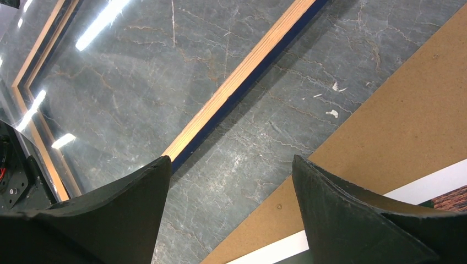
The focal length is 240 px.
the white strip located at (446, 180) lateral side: Right
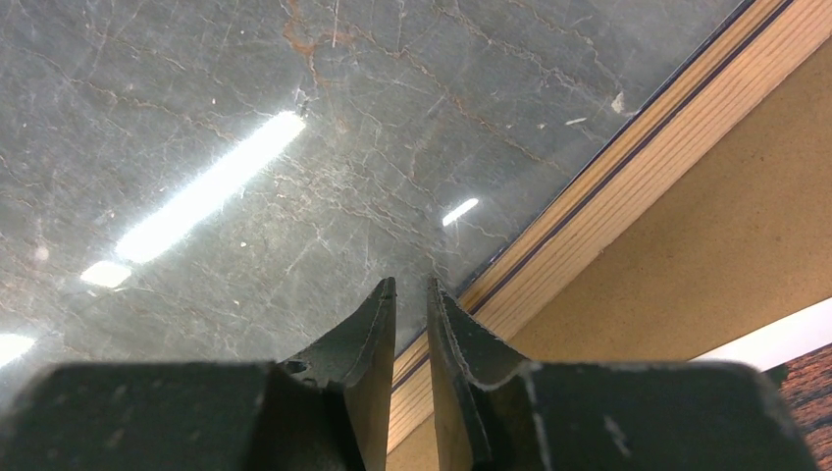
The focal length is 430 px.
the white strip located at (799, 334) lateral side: Right
